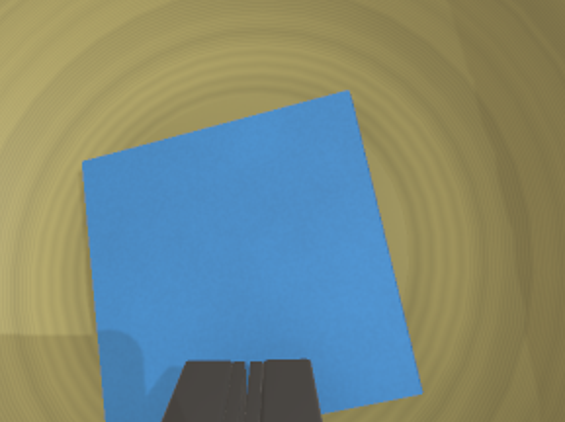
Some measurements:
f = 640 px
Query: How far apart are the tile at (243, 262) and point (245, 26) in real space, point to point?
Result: 50 millimetres
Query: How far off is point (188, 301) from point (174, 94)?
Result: 45 millimetres
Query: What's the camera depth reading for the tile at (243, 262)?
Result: 119 millimetres
